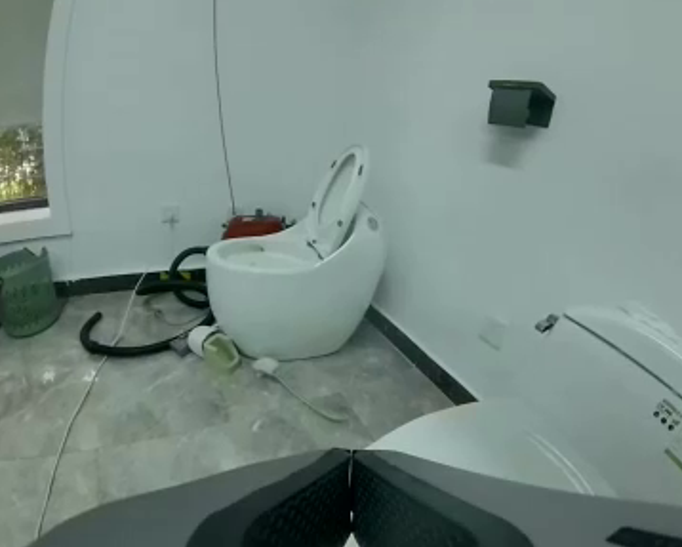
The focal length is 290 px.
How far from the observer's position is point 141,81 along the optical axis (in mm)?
1120

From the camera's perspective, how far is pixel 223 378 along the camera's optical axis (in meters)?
0.99

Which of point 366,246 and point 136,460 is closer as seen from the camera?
point 136,460

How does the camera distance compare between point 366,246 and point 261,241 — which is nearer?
point 366,246

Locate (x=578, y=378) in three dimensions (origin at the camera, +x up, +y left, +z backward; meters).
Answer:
(-0.182, -0.433, -0.408)

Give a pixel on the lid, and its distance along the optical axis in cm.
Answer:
(475, 437), 36.7 cm

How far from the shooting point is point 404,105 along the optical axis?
48.06 inches

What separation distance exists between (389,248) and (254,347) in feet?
2.53

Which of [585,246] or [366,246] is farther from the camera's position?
[366,246]

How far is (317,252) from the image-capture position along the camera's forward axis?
1147 millimetres

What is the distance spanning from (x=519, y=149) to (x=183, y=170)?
4.970 ft

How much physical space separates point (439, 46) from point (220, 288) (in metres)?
1.30

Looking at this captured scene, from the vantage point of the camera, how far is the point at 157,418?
0.77 m

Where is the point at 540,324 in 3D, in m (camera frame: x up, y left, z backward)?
(-0.096, -0.398, -0.497)

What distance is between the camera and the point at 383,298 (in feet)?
4.73

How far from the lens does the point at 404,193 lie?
1.27 m

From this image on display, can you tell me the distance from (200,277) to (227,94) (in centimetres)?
100.2

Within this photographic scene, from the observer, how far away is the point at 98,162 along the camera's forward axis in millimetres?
1162
